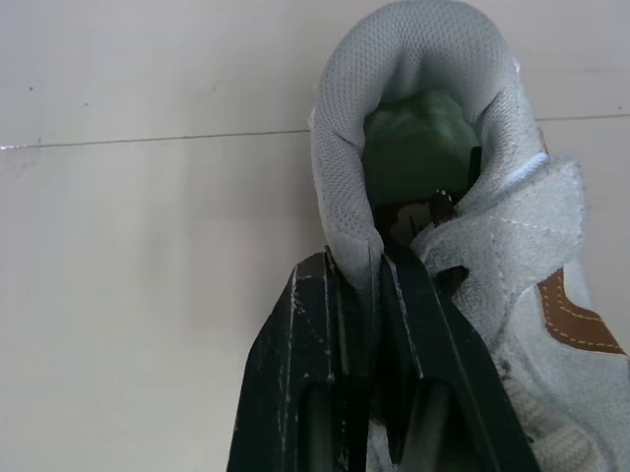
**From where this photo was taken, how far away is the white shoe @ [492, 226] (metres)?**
The camera is 0.082 metres from the white shoe @ [492, 226].

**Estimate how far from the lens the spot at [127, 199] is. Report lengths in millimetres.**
It's roughly 137 millimetres from the lens.

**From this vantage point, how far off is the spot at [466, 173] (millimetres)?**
The camera is 108 millimetres from the spot at [466, 173].

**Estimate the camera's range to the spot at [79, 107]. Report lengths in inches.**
It's roughly 5.8 inches from the lens.

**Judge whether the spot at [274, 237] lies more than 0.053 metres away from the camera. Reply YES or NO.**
YES

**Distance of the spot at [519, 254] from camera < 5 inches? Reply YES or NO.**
YES

